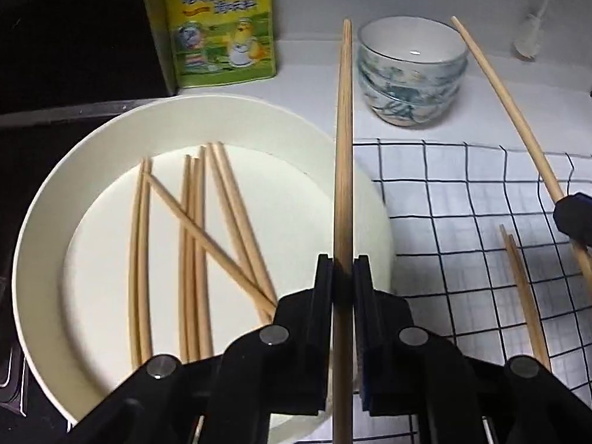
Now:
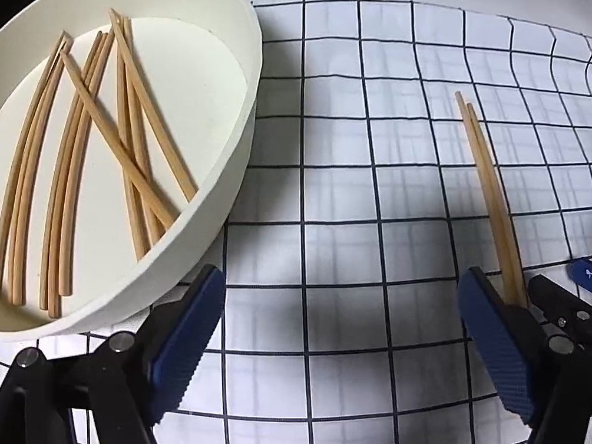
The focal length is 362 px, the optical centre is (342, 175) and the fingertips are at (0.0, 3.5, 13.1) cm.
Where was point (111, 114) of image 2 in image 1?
[225, 249]
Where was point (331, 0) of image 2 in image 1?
[401, 143]
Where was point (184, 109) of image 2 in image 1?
[298, 251]
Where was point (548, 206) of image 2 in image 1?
[566, 308]
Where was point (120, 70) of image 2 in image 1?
[226, 206]
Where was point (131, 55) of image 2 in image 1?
[234, 190]
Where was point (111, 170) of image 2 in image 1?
[239, 302]
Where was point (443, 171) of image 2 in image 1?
[494, 293]
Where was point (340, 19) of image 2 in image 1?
[410, 162]
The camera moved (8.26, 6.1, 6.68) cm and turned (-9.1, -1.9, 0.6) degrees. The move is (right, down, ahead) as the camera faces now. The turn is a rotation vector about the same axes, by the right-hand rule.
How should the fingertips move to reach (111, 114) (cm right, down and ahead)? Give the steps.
Same point in image 1: (225, 249)
Lens distortion: too large to triangulate
Depth by eye ≈ 22.0 cm
Right of the camera ≈ -16.7 cm
Down from the camera ≈ -4.4 cm
Offset = (right, down, depth) - fingertips = (-16.7, -4.4, 22.0) - (0.0, 3.5, 13.1) = (-16.7, -7.9, 8.9) cm
Between the fingers? no
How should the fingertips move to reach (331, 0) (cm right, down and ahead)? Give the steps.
Same point in image 1: (401, 143)
Lens distortion: significant, but it mostly cancels in the depth
Without the rotation = (401, 143) rotated by (9.1, 1.9, -0.6) degrees = (415, 83)
Disparity in x = 415 - 331 = 84 px
Pixels from centre = 415 - 342 = 73 px
Depth = (focal length · move right - pixels from centre · move ahead) / disparity = (362 · 8.26 - 73 · 6.68) / 84 = (2990.12 - 487.64) / 84 = 2502.48 / 84 = 29.8 cm
Right of the camera ≈ -1.0 cm
Down from the camera ≈ -15.7 cm
Offset = (right, down, depth) - fingertips = (-1.0, -15.7, 29.8) - (0.0, 3.5, 13.1) = (-1.0, -19.2, 16.7) cm
Between the fingers? no
